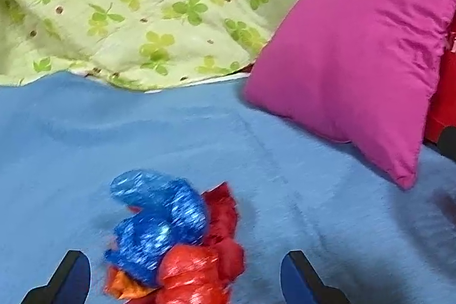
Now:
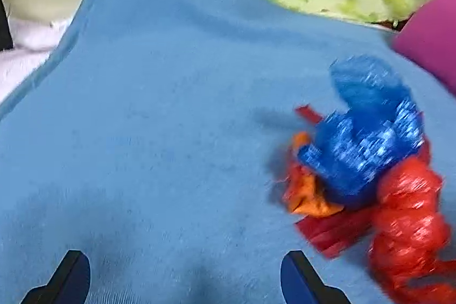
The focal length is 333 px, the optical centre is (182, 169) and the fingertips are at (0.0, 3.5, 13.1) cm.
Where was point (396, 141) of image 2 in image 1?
[171, 231]
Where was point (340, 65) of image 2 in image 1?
[118, 182]
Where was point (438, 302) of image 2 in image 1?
out of view
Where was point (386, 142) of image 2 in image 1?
[160, 236]
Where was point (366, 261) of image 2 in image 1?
out of view
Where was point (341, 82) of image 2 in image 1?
[118, 195]
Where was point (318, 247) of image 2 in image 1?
out of view
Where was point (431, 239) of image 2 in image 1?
out of view
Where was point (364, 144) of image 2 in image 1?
[143, 243]
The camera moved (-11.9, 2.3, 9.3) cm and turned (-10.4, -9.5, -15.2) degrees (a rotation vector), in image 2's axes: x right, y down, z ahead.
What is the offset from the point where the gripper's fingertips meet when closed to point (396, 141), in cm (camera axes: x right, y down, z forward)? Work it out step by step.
In image 1: (171, 231)
Lens distortion: too large to triangulate
Estimated depth: about 19.5 cm
Right of the camera: about 14.8 cm
Down from the camera: about -2.0 cm
Offset = (right, down, depth) - fingertips = (14.8, -2.0, 19.5) - (0.0, 3.5, 13.1) = (14.8, -5.5, 6.4) cm
Would the fingertips close on that exact spot? no
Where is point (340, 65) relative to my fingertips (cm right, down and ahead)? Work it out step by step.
In image 1: (118, 182)
Lens distortion: too large to triangulate
Estimated depth: about 21.5 cm
Right of the camera: about 11.6 cm
Down from the camera: about -7.6 cm
Offset = (right, down, depth) - fingertips = (11.6, -7.6, 21.5) - (0.0, 3.5, 13.1) = (11.6, -11.1, 8.4) cm
Would the fingertips close on that exact spot? no
